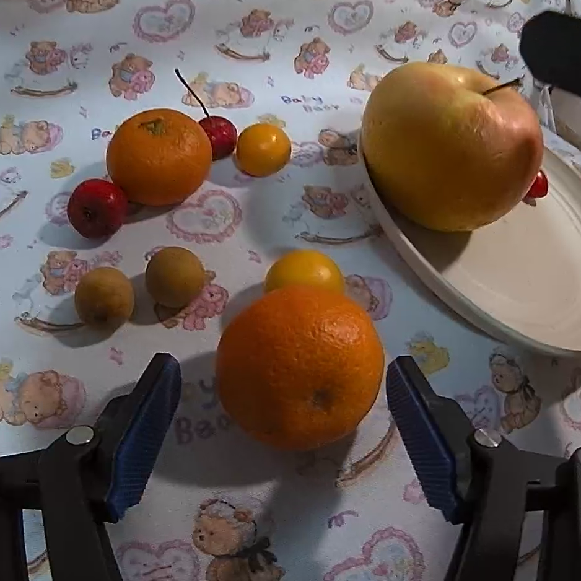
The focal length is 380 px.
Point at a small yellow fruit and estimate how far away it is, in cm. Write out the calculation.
Location: (314, 268)
Endpoints: (269, 270), (340, 271)
Apparent size = sqrt((340 - 269)^2 + (271 - 270)^2) = 71 px
Real size ≈ 2.7 cm
Depth = focal length * real size / apparent size = 380 * 2.7 / 71 = 14.5 cm
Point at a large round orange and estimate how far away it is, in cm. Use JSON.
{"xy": [300, 360], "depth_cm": 9.3}
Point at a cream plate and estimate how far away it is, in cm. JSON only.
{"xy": [545, 279], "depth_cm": 17.6}
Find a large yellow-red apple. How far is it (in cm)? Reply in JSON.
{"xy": [452, 156], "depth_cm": 13.4}
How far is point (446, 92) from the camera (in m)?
0.13
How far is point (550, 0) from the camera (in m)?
0.26
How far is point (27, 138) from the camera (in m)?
0.20
